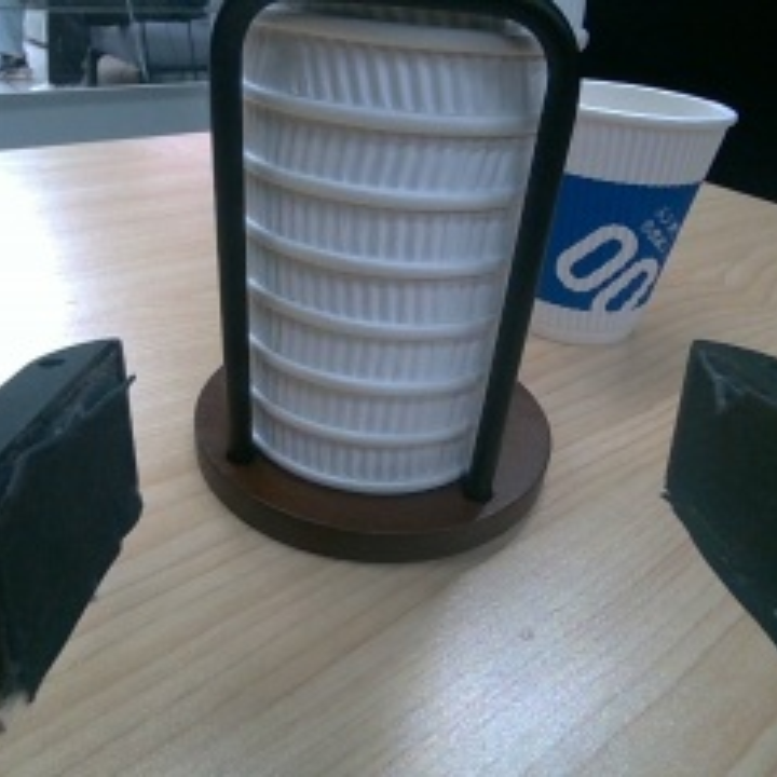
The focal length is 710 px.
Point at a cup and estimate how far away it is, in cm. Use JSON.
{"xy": [649, 131], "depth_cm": 23.5}
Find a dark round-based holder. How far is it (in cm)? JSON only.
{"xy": [428, 526], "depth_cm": 17.6}
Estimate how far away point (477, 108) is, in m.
0.135
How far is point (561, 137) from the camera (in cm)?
13.5
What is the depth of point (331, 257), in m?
0.151
